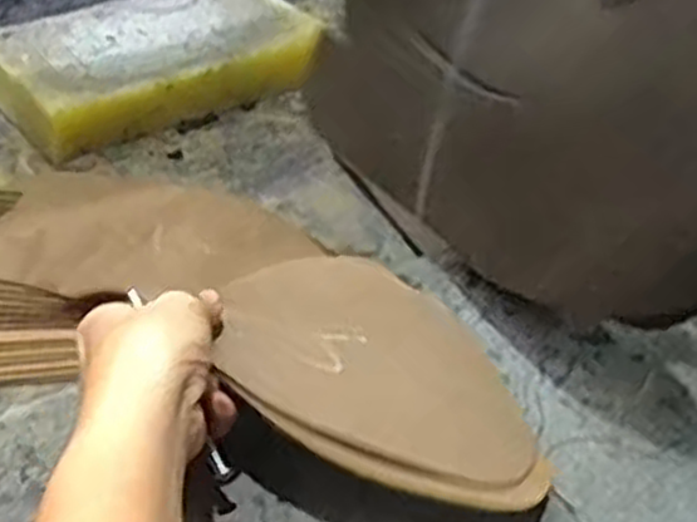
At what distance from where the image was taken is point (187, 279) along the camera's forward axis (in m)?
0.598

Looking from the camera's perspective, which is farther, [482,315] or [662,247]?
[482,315]

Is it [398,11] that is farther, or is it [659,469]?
[398,11]

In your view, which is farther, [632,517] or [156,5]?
[156,5]

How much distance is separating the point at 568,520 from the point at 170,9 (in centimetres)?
72.5

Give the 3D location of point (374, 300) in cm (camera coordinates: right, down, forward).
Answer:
(1.3, 2.0, 48.3)

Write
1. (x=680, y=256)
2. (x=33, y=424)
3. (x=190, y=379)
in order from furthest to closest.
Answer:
(x=33, y=424) → (x=680, y=256) → (x=190, y=379)

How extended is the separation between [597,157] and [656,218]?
3.6cm

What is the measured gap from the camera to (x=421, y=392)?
0.422m

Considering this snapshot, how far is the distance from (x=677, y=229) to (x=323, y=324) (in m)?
0.164

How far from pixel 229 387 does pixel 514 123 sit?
0.175 m

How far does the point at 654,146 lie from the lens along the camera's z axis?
1.236 feet

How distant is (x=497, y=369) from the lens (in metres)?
0.463

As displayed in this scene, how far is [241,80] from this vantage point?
85.7cm

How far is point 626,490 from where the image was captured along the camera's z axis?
1.339 ft

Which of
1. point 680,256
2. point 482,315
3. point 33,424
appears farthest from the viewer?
point 482,315

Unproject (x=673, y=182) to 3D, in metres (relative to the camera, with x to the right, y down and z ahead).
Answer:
(0.122, -0.030, 0.373)

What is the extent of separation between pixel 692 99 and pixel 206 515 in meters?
0.251

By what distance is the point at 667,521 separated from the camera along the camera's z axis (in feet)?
1.297

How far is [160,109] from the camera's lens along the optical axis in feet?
2.691

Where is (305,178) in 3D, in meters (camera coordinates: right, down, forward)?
(-0.036, -0.067, 0.766)

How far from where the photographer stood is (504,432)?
41.0cm

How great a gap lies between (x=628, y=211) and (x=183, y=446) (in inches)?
7.85
